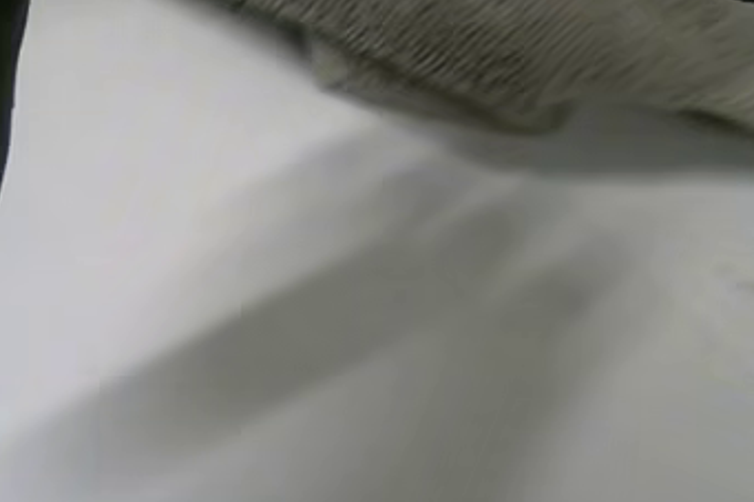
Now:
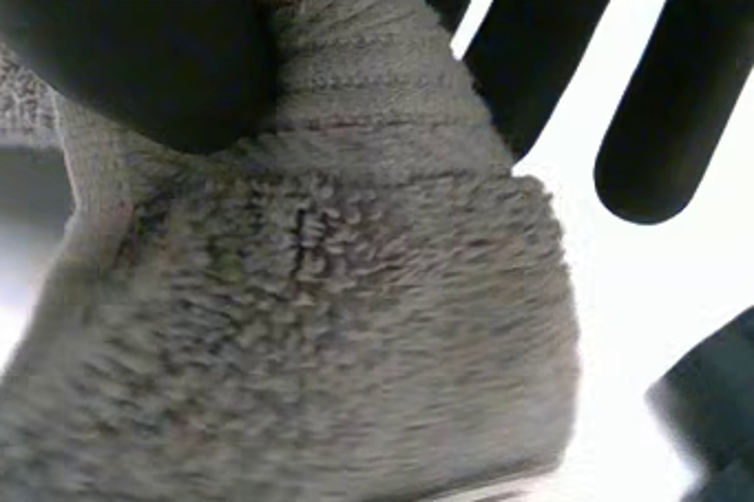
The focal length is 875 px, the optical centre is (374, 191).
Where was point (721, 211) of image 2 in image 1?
out of view
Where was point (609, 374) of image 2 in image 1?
out of view
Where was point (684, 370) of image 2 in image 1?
out of view
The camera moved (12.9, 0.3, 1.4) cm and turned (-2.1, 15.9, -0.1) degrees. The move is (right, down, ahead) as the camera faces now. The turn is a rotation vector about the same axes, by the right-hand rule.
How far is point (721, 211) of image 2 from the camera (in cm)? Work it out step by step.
Same point in image 1: out of view, so can't triangulate
Depth by eye ≈ 45.6 cm
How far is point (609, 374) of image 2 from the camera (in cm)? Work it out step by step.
Same point in image 1: out of view, so can't triangulate
Depth by eye ≈ 33.4 cm
